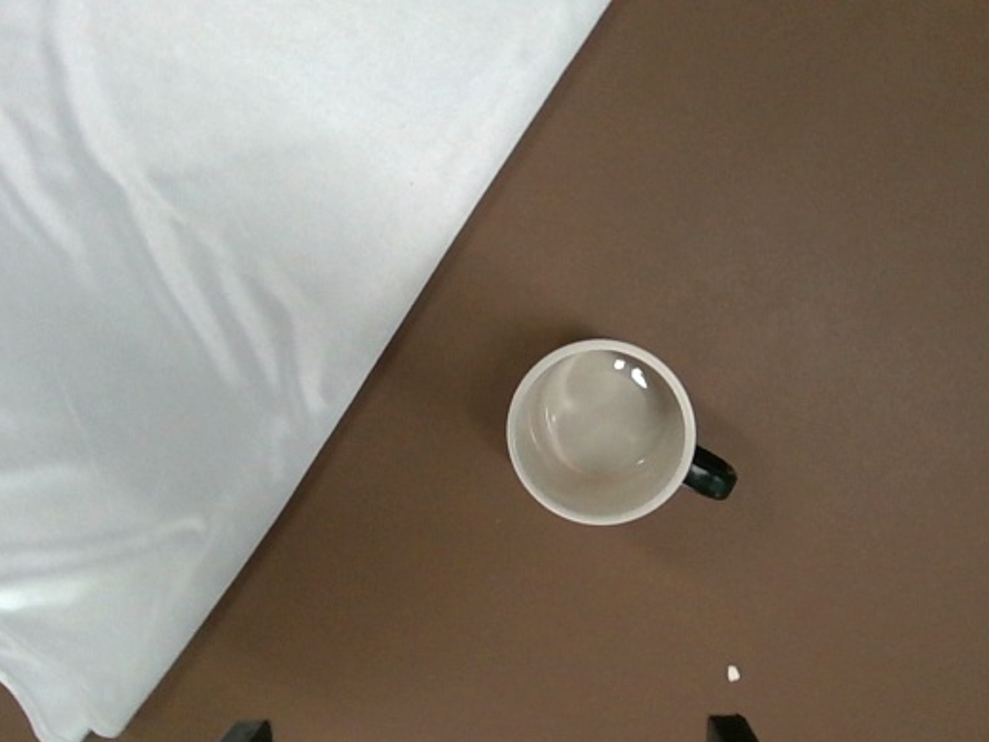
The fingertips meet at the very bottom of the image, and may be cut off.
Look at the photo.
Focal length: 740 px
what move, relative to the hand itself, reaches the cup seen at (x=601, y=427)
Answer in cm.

right: 5.1, up: 4.6 and forward: 29.8

